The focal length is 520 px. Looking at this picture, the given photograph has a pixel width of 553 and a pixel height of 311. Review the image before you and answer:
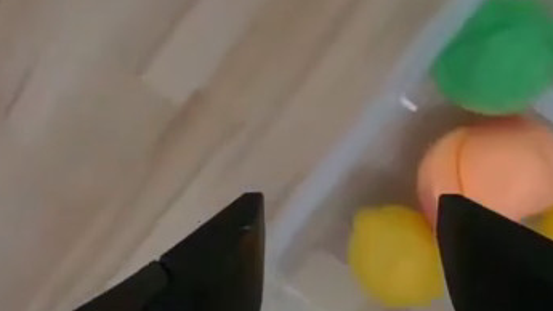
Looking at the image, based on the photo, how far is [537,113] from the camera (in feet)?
0.78

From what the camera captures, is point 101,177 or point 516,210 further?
point 101,177

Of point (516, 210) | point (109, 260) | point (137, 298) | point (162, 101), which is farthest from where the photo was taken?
point (109, 260)

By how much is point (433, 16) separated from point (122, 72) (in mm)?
140

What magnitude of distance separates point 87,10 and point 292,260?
15.3 centimetres

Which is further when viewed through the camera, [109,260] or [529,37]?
[109,260]

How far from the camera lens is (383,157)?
24.7 cm

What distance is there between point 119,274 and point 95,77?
4.07 inches

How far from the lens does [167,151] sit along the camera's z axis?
24.8 cm

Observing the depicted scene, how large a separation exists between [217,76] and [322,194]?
0.252 feet

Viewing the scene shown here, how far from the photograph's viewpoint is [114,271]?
0.27m

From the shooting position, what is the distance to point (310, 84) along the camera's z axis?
234 millimetres

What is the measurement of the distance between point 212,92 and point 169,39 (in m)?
0.03

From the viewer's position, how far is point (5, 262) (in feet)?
0.89

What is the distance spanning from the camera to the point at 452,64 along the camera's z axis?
191 mm

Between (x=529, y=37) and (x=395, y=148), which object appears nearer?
(x=529, y=37)

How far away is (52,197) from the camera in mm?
257

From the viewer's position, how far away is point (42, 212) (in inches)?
10.26

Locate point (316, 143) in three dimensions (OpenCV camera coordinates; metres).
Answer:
(0.019, -0.006, 0.245)

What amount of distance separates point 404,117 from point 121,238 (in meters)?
0.15

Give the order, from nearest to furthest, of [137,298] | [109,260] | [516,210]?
1. [137,298]
2. [516,210]
3. [109,260]

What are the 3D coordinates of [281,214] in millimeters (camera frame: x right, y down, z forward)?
(3, 29, 259)

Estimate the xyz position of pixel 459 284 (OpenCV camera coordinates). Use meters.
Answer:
(0.033, 0.024, 0.094)
